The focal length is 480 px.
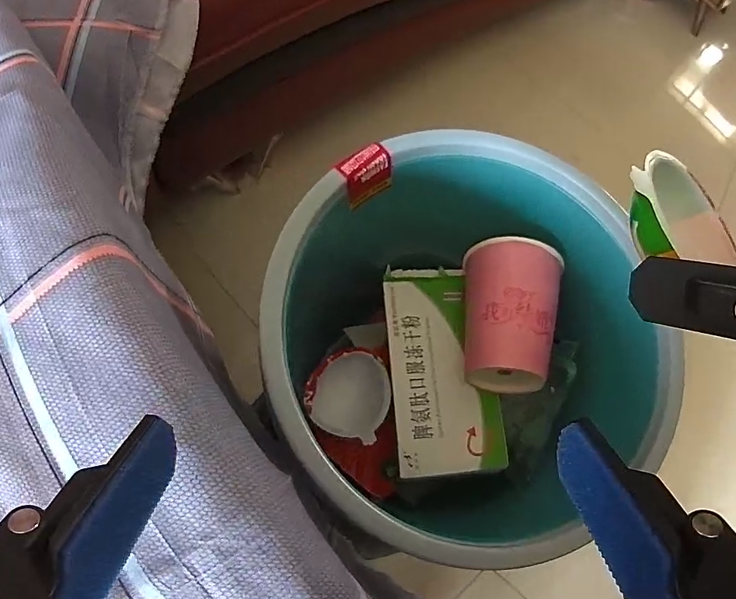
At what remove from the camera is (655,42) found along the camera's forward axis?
1.112m

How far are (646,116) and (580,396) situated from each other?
38.25 inches

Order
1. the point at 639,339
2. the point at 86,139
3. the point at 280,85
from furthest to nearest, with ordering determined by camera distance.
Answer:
the point at 280,85 > the point at 639,339 > the point at 86,139

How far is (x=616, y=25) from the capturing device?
1.099m

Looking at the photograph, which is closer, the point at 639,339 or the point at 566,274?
the point at 639,339

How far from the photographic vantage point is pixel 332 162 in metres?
0.756

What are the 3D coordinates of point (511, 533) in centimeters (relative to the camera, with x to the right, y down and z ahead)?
(7.1, 11.6, 20.9)

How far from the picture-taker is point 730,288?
0.092 metres

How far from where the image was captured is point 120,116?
0.336 m

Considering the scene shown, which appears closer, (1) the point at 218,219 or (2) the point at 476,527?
(2) the point at 476,527

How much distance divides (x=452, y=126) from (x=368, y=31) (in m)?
0.319

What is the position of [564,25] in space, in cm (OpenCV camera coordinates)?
(52.3, -72.0, 103.5)

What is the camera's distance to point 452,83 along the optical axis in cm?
86.8

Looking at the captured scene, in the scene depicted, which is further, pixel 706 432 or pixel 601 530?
pixel 706 432

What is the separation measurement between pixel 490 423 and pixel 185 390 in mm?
217

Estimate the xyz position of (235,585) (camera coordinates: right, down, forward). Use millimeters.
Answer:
(-39, 85, 120)

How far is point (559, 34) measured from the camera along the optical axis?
1012mm

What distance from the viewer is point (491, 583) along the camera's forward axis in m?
0.551

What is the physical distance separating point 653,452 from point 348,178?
21.4 centimetres

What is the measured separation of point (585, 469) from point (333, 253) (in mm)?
209

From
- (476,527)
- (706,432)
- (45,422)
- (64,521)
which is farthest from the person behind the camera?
(706,432)

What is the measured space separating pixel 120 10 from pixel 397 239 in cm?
30.1

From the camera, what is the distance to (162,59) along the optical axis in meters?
0.338
